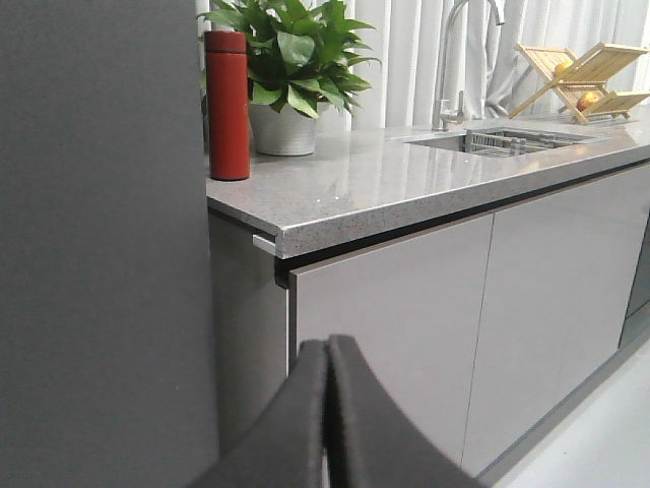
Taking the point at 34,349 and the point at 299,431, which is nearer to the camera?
the point at 299,431

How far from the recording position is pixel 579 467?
168.4cm

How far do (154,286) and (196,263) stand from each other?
60mm

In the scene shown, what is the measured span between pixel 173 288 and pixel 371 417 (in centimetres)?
56.0

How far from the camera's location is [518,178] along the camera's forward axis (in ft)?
3.392

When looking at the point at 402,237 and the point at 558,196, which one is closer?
the point at 402,237

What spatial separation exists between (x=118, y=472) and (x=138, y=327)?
0.183m

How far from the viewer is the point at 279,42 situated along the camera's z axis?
1.003 m

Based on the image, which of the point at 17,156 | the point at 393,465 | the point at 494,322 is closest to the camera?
the point at 393,465

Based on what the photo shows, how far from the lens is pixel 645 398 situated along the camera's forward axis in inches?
81.44

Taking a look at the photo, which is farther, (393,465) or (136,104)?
(136,104)

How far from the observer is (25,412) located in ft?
1.684

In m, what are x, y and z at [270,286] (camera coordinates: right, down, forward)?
(-0.075, 0.079, 0.735)

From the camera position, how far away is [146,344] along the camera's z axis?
59.7cm

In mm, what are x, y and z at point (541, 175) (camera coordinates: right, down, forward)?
(477, -123, 1091)

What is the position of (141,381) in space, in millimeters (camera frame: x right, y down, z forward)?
(-215, 178, 602)

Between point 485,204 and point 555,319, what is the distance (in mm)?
570

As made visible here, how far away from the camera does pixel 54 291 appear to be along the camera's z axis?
50.4 centimetres

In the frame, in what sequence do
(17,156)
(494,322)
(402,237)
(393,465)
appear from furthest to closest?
(494,322)
(402,237)
(17,156)
(393,465)

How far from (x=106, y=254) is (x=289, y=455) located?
0.522 meters

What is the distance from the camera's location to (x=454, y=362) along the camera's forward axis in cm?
105.1

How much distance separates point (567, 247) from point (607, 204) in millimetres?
244

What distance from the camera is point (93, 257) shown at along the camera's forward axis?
1.736 feet
